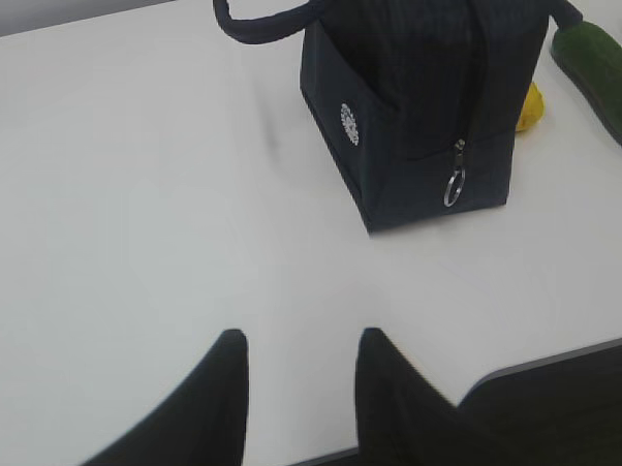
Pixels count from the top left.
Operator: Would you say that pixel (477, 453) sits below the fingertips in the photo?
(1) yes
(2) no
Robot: (1)
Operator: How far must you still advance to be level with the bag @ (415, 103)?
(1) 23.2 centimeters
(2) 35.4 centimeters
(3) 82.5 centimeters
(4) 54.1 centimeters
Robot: (1)
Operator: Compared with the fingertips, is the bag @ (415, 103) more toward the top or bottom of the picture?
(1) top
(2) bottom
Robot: (1)
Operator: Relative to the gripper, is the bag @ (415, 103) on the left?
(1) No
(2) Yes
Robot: (1)
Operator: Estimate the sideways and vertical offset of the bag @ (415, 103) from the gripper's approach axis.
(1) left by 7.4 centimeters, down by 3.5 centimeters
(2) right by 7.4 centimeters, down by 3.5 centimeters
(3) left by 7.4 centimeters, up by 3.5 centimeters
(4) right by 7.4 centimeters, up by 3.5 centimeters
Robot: (4)
